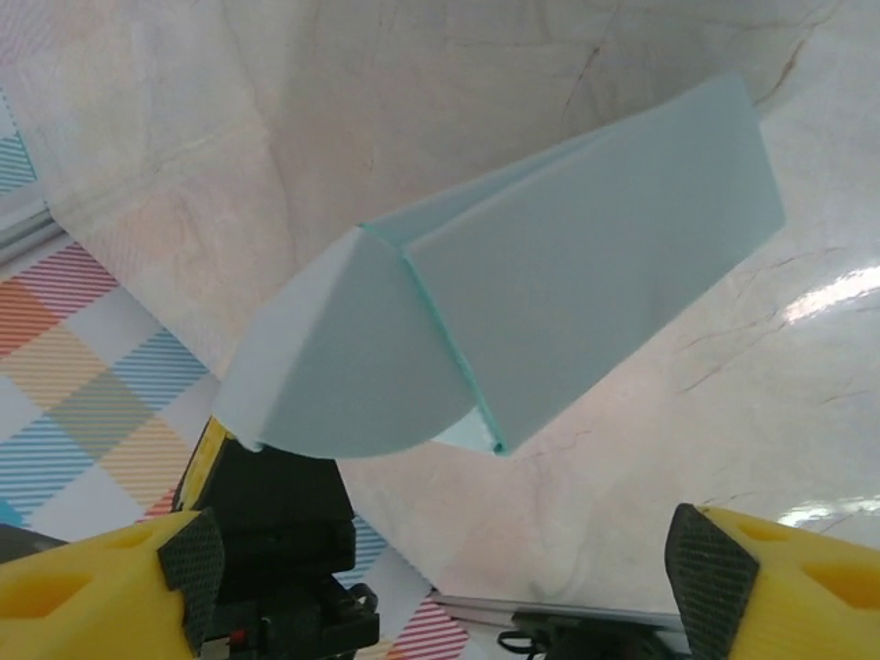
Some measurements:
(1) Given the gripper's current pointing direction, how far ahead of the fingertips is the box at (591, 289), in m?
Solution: approx. 0.030 m
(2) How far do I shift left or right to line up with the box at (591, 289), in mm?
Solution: right by 29 mm
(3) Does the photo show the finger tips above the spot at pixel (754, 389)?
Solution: no
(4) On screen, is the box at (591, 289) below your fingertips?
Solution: no
